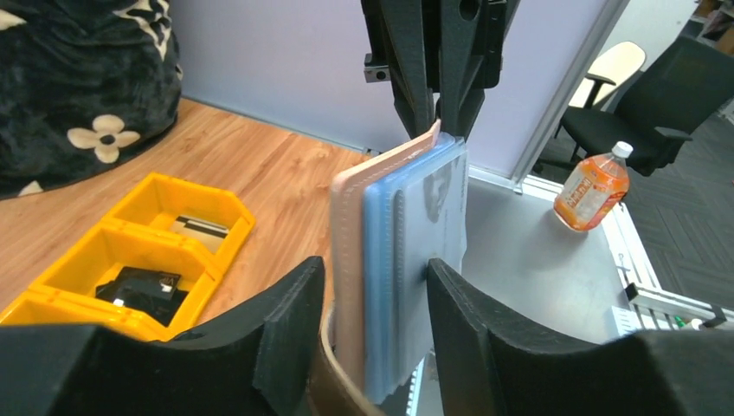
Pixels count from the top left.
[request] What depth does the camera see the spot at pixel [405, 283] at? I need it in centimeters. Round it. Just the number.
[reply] 13
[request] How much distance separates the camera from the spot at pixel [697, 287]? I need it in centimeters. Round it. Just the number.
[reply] 202
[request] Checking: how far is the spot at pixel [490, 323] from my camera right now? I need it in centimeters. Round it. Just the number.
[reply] 8
